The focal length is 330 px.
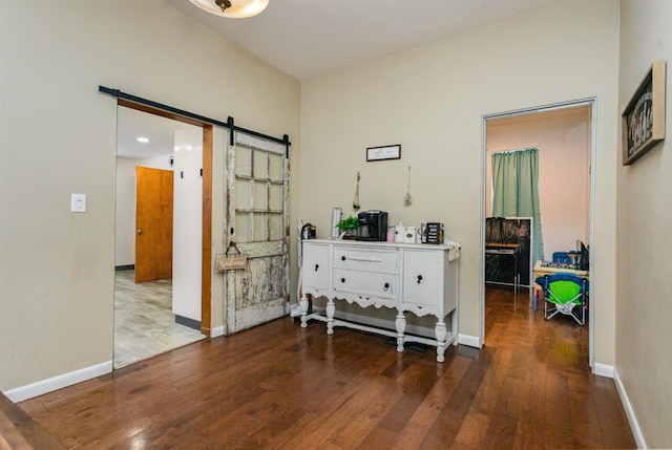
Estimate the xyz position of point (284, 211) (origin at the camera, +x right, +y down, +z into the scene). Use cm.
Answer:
(-62, -16, 391)

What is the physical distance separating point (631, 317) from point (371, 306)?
2.20 meters

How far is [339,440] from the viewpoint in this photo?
5.60 feet

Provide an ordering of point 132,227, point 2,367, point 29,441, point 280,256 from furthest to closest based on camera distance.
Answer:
point 132,227
point 280,256
point 2,367
point 29,441

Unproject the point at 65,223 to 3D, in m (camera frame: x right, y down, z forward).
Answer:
(-1.81, -0.01, 2.21)

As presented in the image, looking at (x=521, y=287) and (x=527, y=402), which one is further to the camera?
(x=521, y=287)

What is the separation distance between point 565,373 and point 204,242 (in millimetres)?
3247

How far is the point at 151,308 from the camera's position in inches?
165

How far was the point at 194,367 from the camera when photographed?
254 centimetres

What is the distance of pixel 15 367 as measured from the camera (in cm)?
200

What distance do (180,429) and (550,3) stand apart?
13.0ft

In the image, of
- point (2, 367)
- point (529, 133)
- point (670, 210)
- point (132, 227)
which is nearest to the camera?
point (670, 210)

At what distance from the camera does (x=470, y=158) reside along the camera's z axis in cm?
302

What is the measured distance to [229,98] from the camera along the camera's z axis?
331 centimetres

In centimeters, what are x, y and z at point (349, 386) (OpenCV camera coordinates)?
(9, 111, 227)

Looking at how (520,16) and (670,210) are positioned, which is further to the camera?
(520,16)

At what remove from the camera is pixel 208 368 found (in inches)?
99.3

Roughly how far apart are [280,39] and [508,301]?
453cm

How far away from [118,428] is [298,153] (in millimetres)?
3189

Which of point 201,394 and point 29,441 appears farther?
point 201,394

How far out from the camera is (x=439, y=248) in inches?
107

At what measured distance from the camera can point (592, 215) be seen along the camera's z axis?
2.54m

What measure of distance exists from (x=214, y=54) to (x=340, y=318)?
120 inches
